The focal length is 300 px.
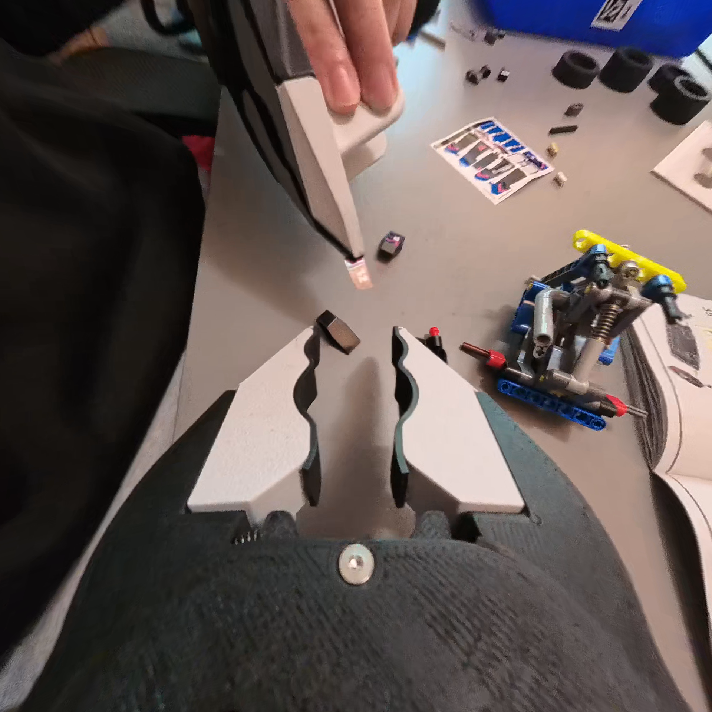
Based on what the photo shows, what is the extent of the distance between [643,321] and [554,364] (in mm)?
106

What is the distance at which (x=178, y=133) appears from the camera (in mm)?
297

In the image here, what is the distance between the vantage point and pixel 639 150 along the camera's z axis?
29.4 centimetres

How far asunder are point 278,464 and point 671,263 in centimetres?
33.5

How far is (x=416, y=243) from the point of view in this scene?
214 mm

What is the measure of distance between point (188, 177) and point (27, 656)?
28.5 cm

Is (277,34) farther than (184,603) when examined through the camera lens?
Yes

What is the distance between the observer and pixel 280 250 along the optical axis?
197 millimetres

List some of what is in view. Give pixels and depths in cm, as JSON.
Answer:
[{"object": "sticker sheet", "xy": [493, 158], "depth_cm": 25.8}, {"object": "small black sloped brick", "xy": [338, 332], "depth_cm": 17.5}, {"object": "small pinkish sticker", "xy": [358, 275], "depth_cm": 13.8}, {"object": "grey table", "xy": [269, 239], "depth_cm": 19.9}, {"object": "open manual", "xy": [685, 385], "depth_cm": 17.7}]

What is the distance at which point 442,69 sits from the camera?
305mm

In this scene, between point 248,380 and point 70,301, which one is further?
point 70,301

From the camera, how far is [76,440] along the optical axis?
0.137m

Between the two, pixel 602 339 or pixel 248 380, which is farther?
pixel 602 339

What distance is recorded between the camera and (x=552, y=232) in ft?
0.771

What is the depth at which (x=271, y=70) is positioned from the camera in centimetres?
10.2

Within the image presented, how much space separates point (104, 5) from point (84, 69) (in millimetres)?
238

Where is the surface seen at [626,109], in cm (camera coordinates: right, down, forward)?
(28.9, -26.4, 32.0)

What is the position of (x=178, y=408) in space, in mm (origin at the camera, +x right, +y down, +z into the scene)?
(-91, 27, 152)
